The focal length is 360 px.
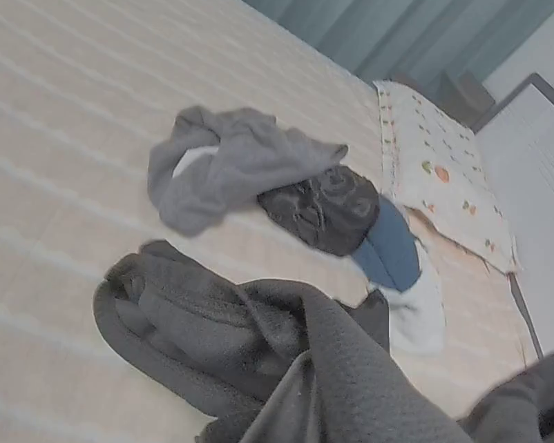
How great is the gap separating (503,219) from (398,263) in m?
0.52

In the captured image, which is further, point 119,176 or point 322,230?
point 322,230

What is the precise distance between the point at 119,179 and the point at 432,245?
2.100 feet

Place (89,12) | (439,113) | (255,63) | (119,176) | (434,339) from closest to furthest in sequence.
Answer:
(119,176)
(434,339)
(89,12)
(255,63)
(439,113)

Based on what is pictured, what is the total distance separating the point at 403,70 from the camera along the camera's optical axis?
1497 millimetres

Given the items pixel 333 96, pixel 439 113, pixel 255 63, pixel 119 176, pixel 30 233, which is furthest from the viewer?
pixel 439 113

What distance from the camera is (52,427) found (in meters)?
0.27

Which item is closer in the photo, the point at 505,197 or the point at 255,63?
the point at 255,63

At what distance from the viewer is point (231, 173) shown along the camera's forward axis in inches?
17.55

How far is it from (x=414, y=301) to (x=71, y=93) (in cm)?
58.3

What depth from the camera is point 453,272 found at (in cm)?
74.8

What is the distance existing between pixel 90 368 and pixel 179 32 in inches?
27.27

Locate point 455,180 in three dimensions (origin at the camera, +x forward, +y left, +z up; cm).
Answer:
(80.5, -43.7, 9.5)

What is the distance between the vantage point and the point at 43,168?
393 millimetres

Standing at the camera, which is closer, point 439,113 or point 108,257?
point 108,257

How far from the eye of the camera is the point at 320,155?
1.804 feet

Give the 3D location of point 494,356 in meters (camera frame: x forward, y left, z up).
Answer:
(0.632, -0.429, -0.291)

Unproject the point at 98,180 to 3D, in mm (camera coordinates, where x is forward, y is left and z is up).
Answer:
(428, 222, 46)

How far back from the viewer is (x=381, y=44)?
1.41 meters

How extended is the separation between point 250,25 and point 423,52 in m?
0.89

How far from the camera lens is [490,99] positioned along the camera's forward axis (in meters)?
1.26

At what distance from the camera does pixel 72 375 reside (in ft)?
0.99

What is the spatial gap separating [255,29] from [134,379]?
968 mm
